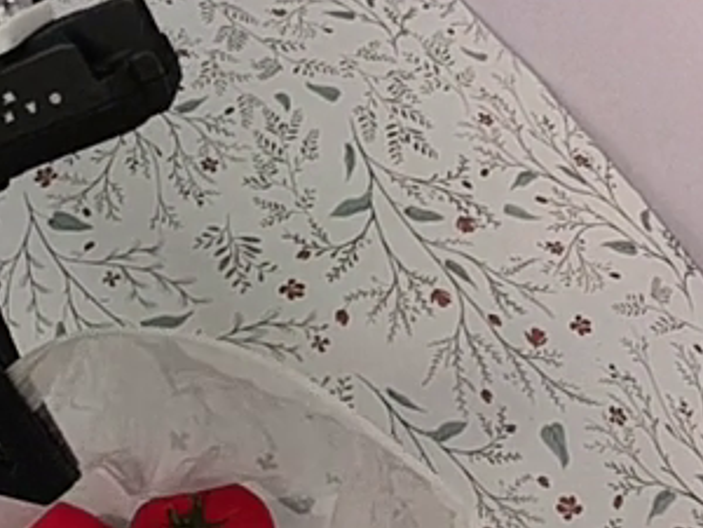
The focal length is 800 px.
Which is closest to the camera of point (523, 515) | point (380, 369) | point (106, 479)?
point (106, 479)

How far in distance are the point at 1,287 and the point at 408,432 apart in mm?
288

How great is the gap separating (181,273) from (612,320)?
12.51 inches

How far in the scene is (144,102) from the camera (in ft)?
0.483

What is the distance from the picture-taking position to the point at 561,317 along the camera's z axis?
57.4 cm

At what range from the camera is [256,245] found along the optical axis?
56.5 cm

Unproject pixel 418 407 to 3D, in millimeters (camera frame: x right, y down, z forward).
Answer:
(44, 92, 509)

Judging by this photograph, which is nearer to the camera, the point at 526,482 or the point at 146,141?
the point at 526,482

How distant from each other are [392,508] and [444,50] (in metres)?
0.458

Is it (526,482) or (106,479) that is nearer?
(106,479)

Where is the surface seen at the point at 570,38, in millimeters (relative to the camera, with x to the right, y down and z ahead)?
(203, -201, 693)

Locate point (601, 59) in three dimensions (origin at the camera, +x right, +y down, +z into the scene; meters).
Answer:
(0.223, -0.176, 0.669)

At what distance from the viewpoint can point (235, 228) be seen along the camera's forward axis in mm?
571

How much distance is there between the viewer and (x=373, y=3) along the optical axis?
30.32 inches

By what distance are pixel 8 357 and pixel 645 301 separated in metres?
0.517

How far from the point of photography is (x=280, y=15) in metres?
0.735

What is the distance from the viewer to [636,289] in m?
0.603

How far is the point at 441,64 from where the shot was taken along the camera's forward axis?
2.391 feet

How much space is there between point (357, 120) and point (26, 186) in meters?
0.274

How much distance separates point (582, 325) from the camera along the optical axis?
0.572 meters

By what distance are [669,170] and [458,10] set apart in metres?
0.280

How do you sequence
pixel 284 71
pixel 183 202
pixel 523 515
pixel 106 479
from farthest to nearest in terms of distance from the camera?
pixel 284 71 > pixel 183 202 > pixel 523 515 > pixel 106 479
